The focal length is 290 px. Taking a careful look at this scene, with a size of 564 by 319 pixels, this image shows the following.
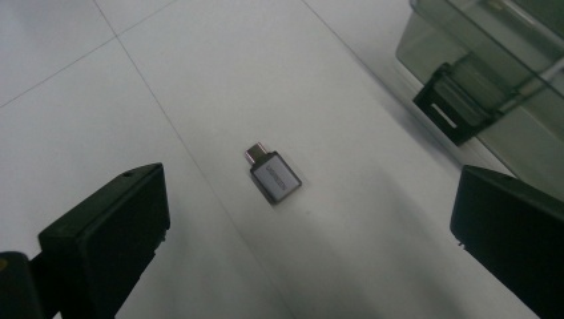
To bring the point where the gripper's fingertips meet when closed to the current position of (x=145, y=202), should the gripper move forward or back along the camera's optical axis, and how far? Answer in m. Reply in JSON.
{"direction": "back", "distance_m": 0.034}

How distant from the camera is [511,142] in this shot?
0.334ft

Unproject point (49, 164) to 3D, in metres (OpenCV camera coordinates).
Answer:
(-0.112, 0.002, 0.139)

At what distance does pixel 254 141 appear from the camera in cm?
13.2

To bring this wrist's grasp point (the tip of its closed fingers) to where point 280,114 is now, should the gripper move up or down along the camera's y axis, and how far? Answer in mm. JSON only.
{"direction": "up", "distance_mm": 27}

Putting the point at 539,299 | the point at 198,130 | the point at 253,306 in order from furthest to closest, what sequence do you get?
the point at 198,130, the point at 253,306, the point at 539,299

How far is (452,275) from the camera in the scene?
0.359 ft

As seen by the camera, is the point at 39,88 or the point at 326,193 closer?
the point at 326,193

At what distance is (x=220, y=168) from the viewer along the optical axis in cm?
13.0

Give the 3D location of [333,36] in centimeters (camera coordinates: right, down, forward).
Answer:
(2.6, -6.1, 14.4)

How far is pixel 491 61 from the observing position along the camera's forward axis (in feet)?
0.289

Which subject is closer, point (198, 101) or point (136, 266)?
point (136, 266)

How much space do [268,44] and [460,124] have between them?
0.311 ft

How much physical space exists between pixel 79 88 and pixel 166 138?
0.195ft

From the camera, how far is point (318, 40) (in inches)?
5.67

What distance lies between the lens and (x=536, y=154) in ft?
0.314

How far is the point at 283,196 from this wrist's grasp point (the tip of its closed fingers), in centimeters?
1.3

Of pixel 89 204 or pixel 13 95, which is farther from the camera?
pixel 13 95

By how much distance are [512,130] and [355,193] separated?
5.8 cm

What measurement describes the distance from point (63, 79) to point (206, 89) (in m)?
0.080

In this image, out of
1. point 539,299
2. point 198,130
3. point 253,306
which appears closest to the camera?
point 539,299

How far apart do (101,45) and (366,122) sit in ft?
0.476

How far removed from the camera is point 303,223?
0.393 feet

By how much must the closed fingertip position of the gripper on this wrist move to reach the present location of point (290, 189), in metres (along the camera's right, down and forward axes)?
(-0.005, 0.006, 0.007)

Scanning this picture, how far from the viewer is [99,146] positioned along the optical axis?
139 millimetres

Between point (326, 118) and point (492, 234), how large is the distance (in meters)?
0.077

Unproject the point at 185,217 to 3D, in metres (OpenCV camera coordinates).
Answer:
(-0.042, 0.025, 0.125)
